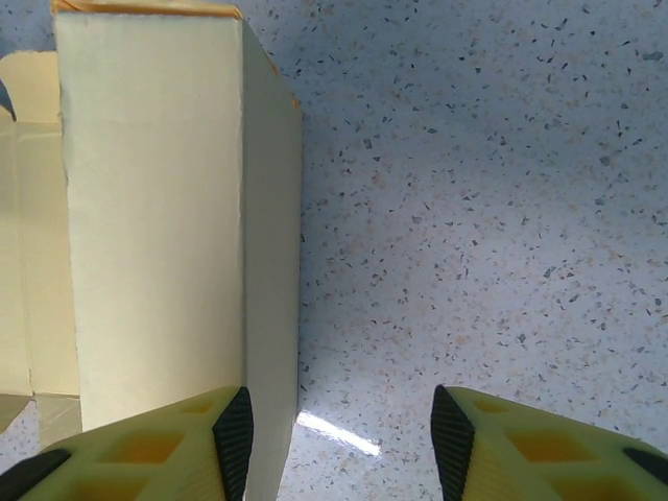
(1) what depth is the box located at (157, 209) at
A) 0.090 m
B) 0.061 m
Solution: A
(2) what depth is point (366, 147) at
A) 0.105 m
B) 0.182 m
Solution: B
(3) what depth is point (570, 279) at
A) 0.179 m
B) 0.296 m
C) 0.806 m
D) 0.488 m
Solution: A
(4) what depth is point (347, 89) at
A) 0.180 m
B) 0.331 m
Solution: A
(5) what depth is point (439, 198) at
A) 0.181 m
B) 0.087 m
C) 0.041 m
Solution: A
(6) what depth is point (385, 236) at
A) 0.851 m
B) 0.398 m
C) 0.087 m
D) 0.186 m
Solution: D
